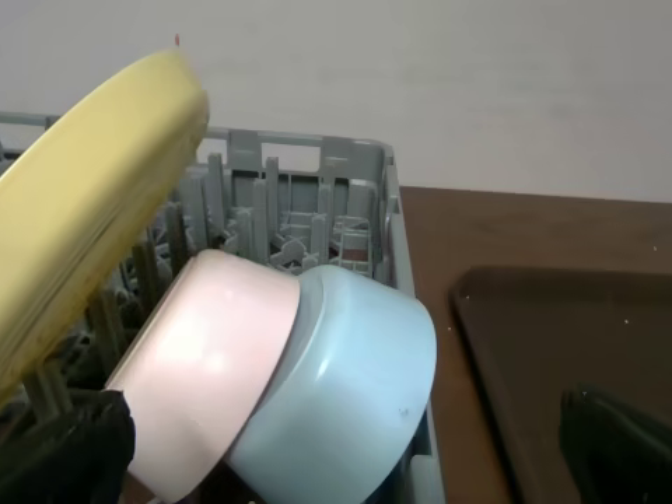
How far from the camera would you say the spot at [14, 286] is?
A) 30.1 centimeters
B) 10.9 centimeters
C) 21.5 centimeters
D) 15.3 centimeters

B

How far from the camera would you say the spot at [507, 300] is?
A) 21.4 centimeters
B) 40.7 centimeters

B

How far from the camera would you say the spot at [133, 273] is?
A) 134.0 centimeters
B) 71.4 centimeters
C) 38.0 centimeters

C

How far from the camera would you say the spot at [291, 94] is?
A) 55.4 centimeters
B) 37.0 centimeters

A

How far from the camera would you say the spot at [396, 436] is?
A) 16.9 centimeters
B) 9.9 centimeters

A

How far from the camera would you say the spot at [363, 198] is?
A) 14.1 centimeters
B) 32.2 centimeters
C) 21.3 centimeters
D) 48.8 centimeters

D

